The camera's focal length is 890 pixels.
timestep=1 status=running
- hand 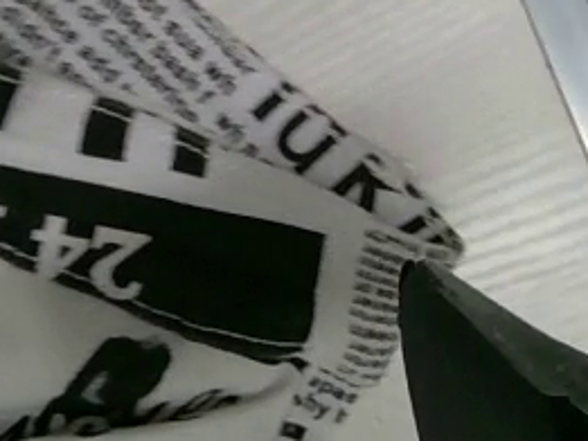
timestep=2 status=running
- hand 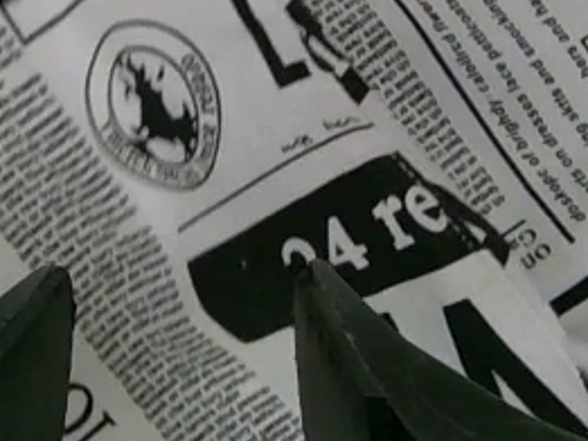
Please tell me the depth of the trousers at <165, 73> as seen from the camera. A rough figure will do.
27 cm
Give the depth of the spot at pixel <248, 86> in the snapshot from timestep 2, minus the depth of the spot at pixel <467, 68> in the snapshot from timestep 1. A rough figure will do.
8 cm
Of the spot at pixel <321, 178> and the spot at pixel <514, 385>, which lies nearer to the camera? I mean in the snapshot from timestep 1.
the spot at pixel <514, 385>
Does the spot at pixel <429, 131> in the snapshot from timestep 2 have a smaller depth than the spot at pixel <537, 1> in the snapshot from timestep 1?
no
